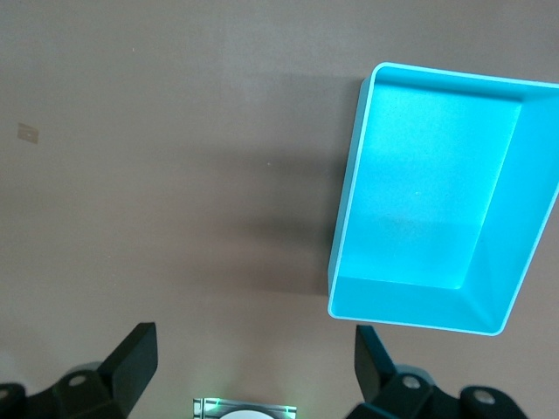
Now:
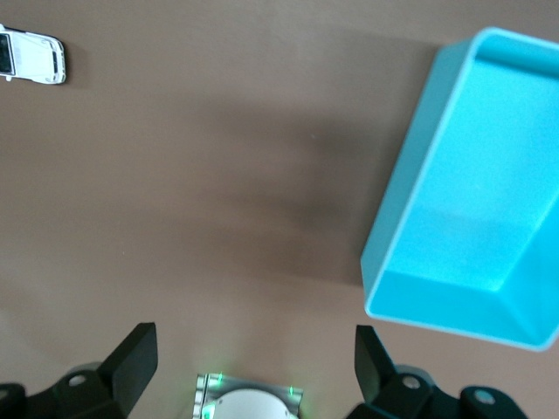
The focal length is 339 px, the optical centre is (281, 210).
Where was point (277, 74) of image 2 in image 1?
[231, 116]
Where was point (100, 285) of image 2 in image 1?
[96, 317]
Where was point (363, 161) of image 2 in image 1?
[315, 181]
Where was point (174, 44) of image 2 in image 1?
[144, 101]
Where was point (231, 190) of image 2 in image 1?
[204, 218]
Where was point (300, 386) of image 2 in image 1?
[293, 403]
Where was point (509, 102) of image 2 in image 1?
[430, 118]
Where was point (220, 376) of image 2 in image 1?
[216, 400]
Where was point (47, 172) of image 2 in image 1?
[45, 218]
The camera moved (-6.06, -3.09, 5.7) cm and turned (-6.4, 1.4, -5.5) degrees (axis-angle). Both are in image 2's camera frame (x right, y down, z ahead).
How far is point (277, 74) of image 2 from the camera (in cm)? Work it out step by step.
In image 1: (231, 116)
Lens distortion: small
Corrected for the turn = (231, 116) rotated by (6.4, -1.4, 5.5) degrees = (232, 68)
Shift in x = 232 - 277 = -45 px
Pixels from centre = 232 - 281 = -49 px
Depth = (focal length * move right - pixels from centre * move ahead) / shift = (339 * (-6.06) - (-49) * 5.7) / (-45) = (-2054.34 - (-279.3)) / (-45) = -1775.04 / (-45) = 39.4 cm
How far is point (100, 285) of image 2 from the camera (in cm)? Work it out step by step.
In image 1: (96, 317)
Lens distortion: small
Corrected for the turn = (96, 317) rotated by (6.4, -1.4, 5.5) degrees = (82, 260)
Shift in y = 260 - 285 = -25 px
Pixels from centre = 260 - 210 = 50 px
Depth = (focal length * move down - pixels from centre * move ahead) / shift = (339 * (-3.09) - 50 * 5.7) / (-25) = (-1047.51 - 285) / (-25) = -1332.51 / (-25) = 53.3 cm
